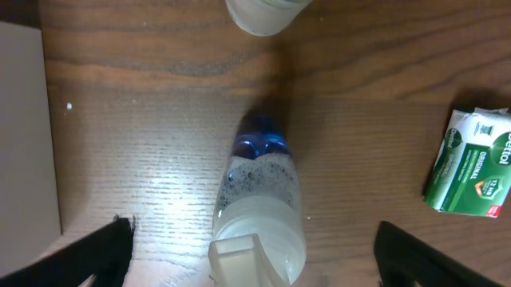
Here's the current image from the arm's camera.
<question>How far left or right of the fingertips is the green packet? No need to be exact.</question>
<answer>right 17 centimeters</answer>
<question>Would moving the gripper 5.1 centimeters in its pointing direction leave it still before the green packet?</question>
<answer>yes</answer>
